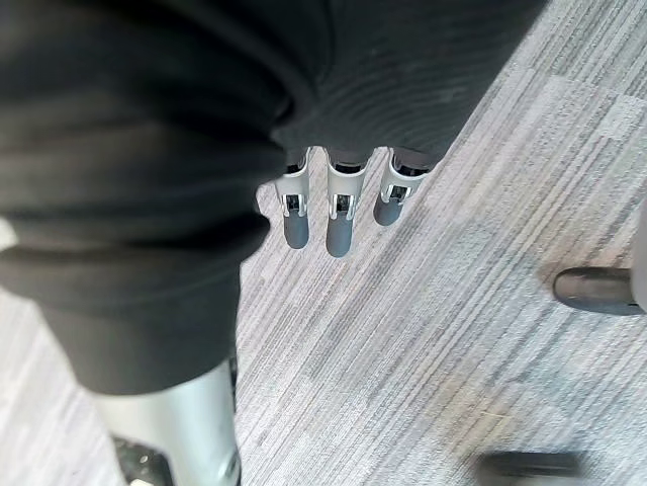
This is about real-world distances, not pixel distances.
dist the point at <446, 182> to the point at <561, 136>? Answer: 18 centimetres.
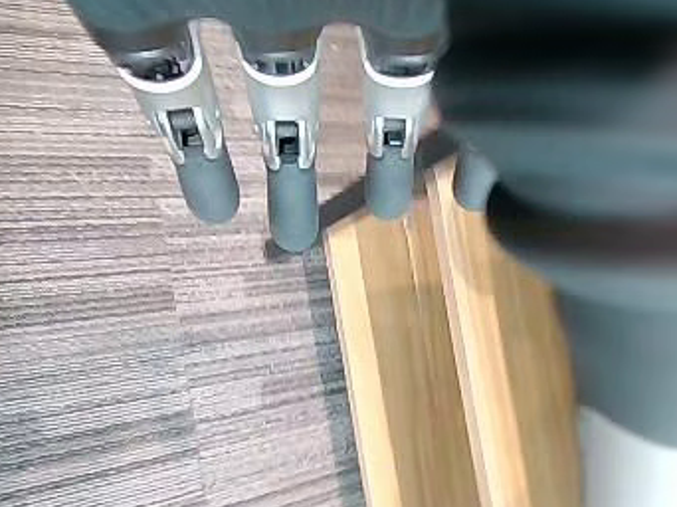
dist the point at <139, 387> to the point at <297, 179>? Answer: 45 centimetres.
